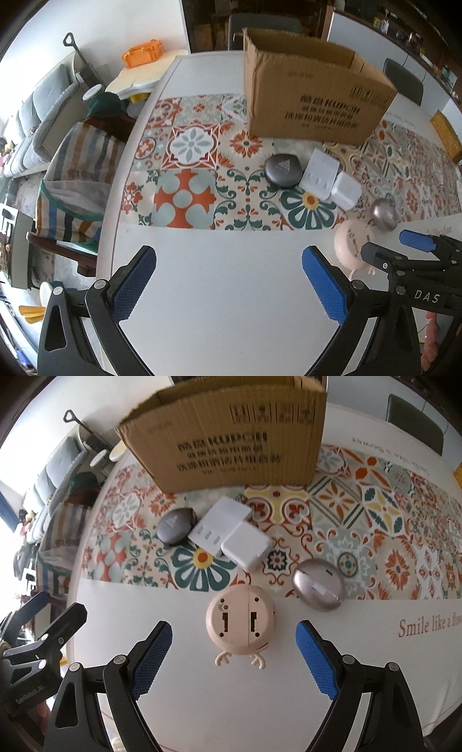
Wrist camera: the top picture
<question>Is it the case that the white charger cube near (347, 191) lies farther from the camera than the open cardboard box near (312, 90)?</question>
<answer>yep</answer>
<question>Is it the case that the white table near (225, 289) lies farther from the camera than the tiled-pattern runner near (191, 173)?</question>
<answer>nope</answer>
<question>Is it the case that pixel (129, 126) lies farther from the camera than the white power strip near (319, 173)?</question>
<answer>yep</answer>
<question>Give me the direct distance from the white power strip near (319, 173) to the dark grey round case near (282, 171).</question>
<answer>0.062 meters</answer>
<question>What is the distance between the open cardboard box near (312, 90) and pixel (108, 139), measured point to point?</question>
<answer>0.415 meters</answer>
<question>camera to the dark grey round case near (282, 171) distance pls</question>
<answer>0.227 meters</answer>
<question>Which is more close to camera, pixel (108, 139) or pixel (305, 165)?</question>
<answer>pixel (305, 165)</answer>
